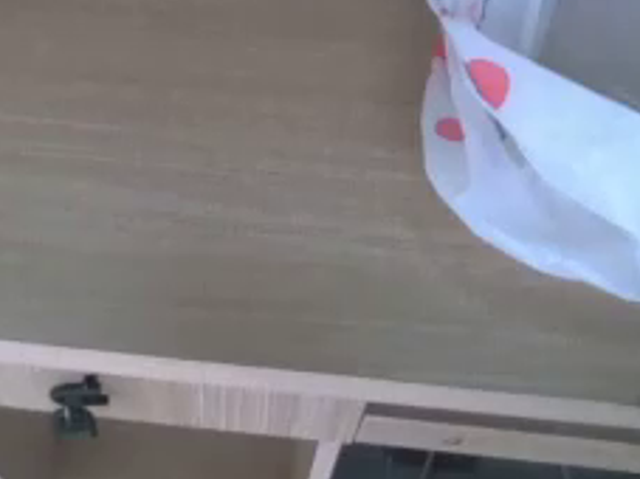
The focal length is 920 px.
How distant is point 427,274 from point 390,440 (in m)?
0.133

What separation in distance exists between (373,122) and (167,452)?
1.952 feet

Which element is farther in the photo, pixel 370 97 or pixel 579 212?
pixel 370 97

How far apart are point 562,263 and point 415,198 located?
84mm

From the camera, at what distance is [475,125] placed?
0.459 metres

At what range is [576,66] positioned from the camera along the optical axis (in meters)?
0.535

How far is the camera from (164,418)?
529 millimetres

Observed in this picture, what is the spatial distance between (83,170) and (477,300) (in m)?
0.206

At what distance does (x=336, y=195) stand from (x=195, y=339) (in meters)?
0.107

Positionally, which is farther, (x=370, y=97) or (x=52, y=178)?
(x=370, y=97)

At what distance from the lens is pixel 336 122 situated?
1.655 feet

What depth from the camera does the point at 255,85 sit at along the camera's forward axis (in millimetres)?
511

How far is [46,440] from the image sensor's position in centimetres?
93.4

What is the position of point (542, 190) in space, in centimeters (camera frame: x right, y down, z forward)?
(10.1, -2.3, 44.4)

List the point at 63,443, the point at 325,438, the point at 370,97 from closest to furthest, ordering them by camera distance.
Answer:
1. the point at 370,97
2. the point at 325,438
3. the point at 63,443

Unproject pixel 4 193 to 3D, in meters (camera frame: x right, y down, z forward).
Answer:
(-0.160, -0.023, 0.460)

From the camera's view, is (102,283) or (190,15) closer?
(102,283)

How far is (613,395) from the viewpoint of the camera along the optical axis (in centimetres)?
44.5

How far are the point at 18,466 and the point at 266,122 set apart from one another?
19.08 inches

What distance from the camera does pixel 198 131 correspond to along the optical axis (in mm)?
491

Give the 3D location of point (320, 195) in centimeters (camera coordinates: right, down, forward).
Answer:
(-0.1, -2.2, 48.0)

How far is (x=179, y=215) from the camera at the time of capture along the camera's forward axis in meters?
0.465

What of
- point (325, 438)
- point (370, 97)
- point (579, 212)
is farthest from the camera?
point (325, 438)
